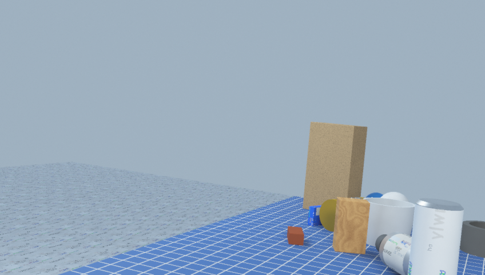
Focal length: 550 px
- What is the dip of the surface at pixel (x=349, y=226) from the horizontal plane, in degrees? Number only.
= 90
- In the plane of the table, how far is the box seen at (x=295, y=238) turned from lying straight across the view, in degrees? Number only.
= 88
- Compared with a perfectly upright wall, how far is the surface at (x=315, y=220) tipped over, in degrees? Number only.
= 1
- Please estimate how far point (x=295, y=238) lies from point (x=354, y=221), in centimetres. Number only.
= 10
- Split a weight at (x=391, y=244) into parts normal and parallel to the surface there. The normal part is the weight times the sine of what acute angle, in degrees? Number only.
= 33
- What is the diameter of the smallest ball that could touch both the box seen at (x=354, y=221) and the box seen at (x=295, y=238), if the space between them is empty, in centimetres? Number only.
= 5
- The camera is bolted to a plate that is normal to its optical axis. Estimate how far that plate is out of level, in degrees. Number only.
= 87
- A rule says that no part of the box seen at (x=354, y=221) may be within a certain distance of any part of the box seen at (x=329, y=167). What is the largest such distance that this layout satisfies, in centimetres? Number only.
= 27
